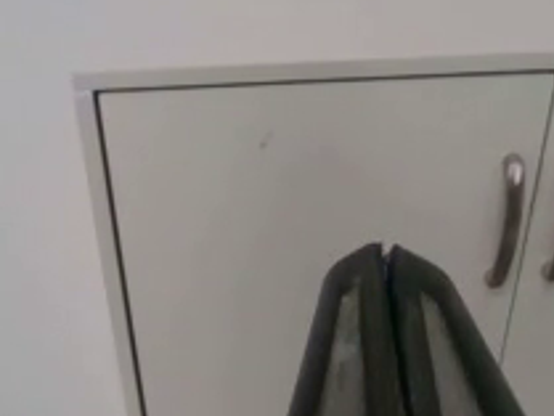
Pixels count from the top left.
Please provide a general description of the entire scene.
The photo shows a pale cabinet with closed doors set within a frame, surrounded by a plain, light-coloured wall. A curved metal handle is fixed near the right side of the main door, and part of a second door is visible at the right edge. The dark fingers of a gripper extend into view from the bottom.
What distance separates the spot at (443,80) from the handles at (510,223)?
9.8 centimetres
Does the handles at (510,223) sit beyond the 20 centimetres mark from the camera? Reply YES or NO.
YES
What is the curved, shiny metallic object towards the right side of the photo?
A metal door handle
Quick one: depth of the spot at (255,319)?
50.4 centimetres
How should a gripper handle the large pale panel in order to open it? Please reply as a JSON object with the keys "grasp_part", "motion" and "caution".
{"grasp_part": "the curved metal handle near the right side", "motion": "grip the handle firmly and pull outward gently", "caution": "stop pulling if there is strong resistance"}
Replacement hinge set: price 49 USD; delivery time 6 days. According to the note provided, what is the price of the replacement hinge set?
The replacement hinge set is priced at 49 USD.
